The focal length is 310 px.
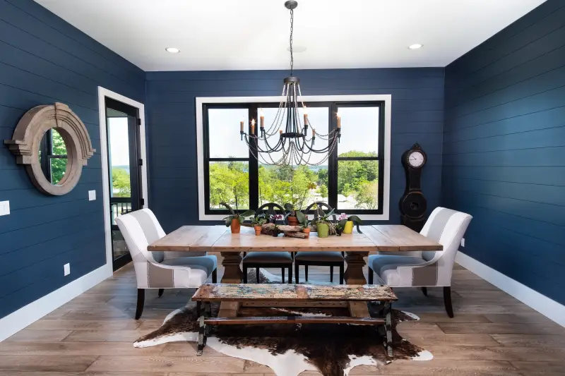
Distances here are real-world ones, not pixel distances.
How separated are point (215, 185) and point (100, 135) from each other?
1.68m

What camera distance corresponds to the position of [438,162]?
4.56 meters

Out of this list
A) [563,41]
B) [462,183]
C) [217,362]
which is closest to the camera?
[217,362]

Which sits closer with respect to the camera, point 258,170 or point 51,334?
point 51,334

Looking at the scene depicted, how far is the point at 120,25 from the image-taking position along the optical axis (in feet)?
10.2

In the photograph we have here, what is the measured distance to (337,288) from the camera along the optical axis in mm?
2260

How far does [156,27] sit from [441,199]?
4266mm

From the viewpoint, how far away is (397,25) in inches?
123

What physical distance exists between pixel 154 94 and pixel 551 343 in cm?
513

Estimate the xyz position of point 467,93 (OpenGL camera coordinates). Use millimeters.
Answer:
(2332, 1195, -3939)

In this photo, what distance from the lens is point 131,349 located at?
2186mm

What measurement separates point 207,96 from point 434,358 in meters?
4.09

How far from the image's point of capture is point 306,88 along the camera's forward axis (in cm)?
451

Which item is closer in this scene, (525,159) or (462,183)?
(525,159)

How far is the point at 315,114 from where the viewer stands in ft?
15.1

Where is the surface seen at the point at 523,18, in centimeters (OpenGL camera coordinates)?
(230, 162, -298)

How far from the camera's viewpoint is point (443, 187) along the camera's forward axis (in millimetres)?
4512

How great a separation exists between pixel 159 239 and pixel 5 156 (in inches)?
51.0

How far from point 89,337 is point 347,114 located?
3.99 metres

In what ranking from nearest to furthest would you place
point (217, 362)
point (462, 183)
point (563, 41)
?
point (217, 362) → point (563, 41) → point (462, 183)

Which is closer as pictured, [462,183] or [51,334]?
[51,334]

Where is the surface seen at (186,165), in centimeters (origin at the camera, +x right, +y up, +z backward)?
(-142, 34, -464)

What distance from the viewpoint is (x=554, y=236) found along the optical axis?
2609 mm
